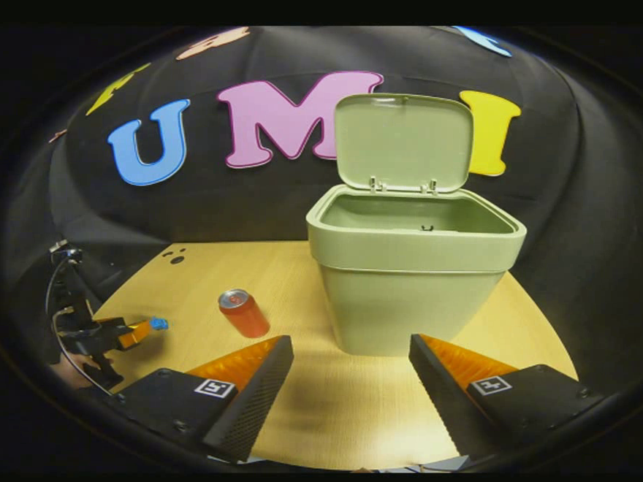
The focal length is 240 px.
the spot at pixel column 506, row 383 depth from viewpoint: 52 mm
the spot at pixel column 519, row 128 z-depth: 344 mm
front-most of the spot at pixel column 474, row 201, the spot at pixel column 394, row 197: the spot at pixel column 474, row 201
